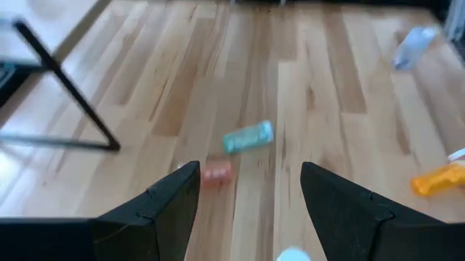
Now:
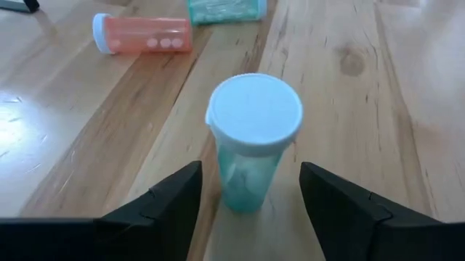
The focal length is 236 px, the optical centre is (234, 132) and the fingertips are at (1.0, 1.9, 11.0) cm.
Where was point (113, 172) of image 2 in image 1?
out of view
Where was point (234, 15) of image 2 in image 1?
[253, 144]
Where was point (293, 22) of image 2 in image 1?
[290, 139]
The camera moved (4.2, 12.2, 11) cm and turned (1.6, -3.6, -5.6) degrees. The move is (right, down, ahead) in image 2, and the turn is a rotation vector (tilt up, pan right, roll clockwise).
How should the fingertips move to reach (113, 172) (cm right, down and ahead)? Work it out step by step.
Match in image 1: out of view, so can't triangulate
Depth by eye ≈ 12.0 cm
Right of the camera = (x - centre x) · depth / focal length = (113 - 234) · 12.0 / 236 = -6.2 cm
Down from the camera = (y - centre y) · depth / focal length = (172 - 132) · 12.0 / 236 = 2.0 cm
Offset = (right, down, depth) - fingertips = (-6.2, 2.0, 12.0) - (1.0, 1.9, 11.0) = (-7.2, 0.1, 1.0) cm
Would closing now pinch that exact spot? no
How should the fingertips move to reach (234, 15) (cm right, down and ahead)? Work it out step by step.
Match in image 1: (253, 144)
Lens distortion: small
With the camera's turn undone = (253, 144) rotated by (-1.6, 3.6, 5.6) degrees = (266, 153)
Shift in y = 153 - 15 = 138 px
Pixels from centre = 153 - 132 = 21 px
Depth = (focal length · move down - pixels from centre · move ahead) / shift = (236 · 12.2 - 21 · 11) / 138 = (2879.2 - 231) / 138 = 2648.2 / 138 = 19.2 cm
Right of the camera = (x - centre x) · depth / focal length = (234 - 234) · 19.2 / 236 = 0.0 cm
Down from the camera = (y - centre y) · depth / focal length = (15 - 132) · 19.2 / 236 = -9.5 cm
Offset = (right, down, depth) - fingertips = (0.0, -9.5, 19.2) - (1.0, 1.9, 11.0) = (-1.0, -11.4, 8.2) cm
Would closing now pinch that exact spot? no
